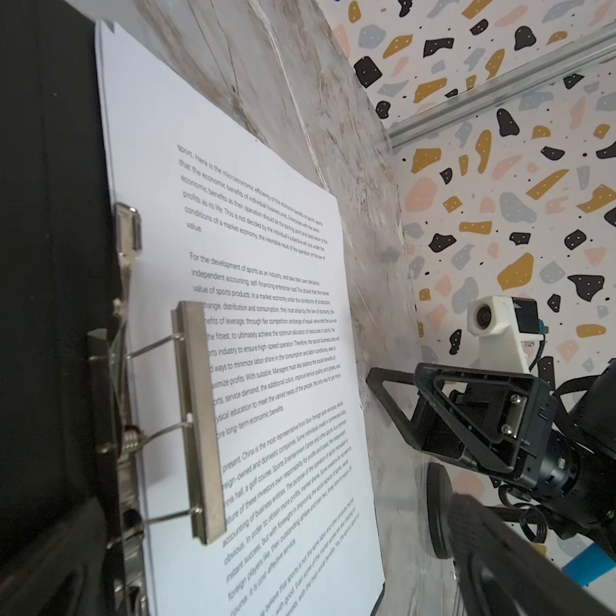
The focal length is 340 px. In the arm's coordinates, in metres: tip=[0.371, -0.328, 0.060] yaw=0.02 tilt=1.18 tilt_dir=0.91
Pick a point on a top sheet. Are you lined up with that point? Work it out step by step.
Top sheet: pixel (261, 298)
Going straight down, the gripper lands at: (169, 509)
Offset right in the image ≈ 0.053 m
Offset up in the image ≈ 0.090 m
Image right, in the arm's axes = (cos(yaw), sin(yaw)) = (cos(0.02), sin(0.02)) = (1.000, 0.020)
Image up, in the arm's axes = (-sin(yaw), cos(yaw)) = (-0.020, 1.000)
Move = offset right × image right + offset up × image up = 0.053 × (1.000, 0.020) + 0.090 × (-0.020, 1.000) = (0.051, 0.091) m
New position = tip + move = (0.371, -0.328) + (0.051, 0.091) = (0.422, -0.237) m
Distance to move = √(0.051² + 0.091²) = 0.104 m
Lined up (within 0.02 m)? 0.104 ≥ 0.02, so no
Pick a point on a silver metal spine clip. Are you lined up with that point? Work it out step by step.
Silver metal spine clip: pixel (200, 421)
Going straight down, the gripper lands at: (169, 509)
Offset right in the image ≈ -0.010 m (measured parallel to the ground, though from here the point appears right of the landing spot)
Offset up in the image ≈ 0.025 m
Image right, in the arm's axes = (cos(yaw), sin(yaw)) = (cos(0.02), sin(0.02)) = (1.000, 0.020)
Image up, in the arm's axes = (-sin(yaw), cos(yaw)) = (-0.020, 1.000)
Move = offset right × image right + offset up × image up = -0.010 × (1.000, 0.020) + 0.025 × (-0.020, 1.000) = (-0.011, 0.025) m
New position = tip + move = (0.371, -0.328) + (-0.011, 0.025) = (0.360, -0.303) m
Distance to move = √((-0.011)² + 0.025²) = 0.027 m
Lined up (within 0.02 m)? 0.027 ≥ 0.02, so no
